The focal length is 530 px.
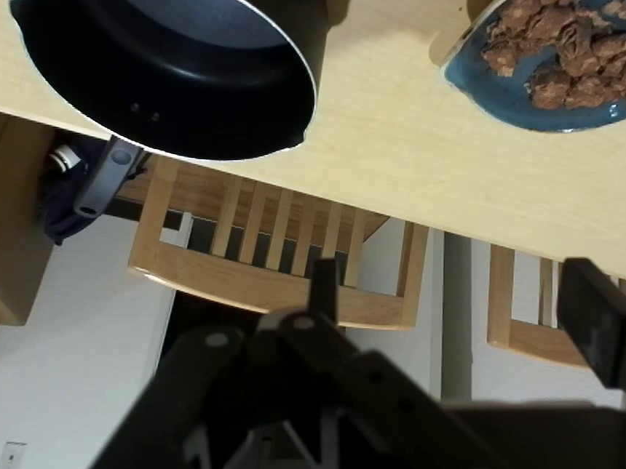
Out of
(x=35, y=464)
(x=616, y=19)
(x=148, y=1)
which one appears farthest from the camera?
(x=35, y=464)

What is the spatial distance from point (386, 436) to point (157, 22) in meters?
0.467

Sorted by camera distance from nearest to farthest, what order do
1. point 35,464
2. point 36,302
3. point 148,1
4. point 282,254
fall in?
point 148,1 → point 282,254 → point 35,464 → point 36,302

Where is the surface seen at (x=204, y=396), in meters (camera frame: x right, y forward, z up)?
(-0.019, 0.097, -0.029)

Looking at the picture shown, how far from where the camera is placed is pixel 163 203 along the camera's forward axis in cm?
82.0

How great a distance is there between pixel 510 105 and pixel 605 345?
38.6 centimetres

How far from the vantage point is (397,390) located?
0.090 m

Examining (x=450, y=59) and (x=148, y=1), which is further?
(x=148, y=1)

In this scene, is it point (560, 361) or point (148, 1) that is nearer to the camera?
point (148, 1)

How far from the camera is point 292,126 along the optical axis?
45.1cm

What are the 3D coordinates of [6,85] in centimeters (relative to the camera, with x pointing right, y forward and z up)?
(-32.1, 59.0, 15.7)

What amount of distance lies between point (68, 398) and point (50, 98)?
1901mm

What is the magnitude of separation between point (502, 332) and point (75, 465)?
1862mm

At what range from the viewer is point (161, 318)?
2.352 metres

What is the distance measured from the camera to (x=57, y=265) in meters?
2.323

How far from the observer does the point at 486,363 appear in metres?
1.684

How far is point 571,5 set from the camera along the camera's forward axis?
1.217ft

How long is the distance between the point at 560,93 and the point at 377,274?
2.016 meters

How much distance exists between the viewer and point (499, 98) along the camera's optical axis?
46.9cm

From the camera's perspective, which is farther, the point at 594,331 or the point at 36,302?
the point at 36,302

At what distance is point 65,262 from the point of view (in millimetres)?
2333

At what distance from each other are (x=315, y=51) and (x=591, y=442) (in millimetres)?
347

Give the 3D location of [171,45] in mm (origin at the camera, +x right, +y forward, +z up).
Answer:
(-125, 488, 169)
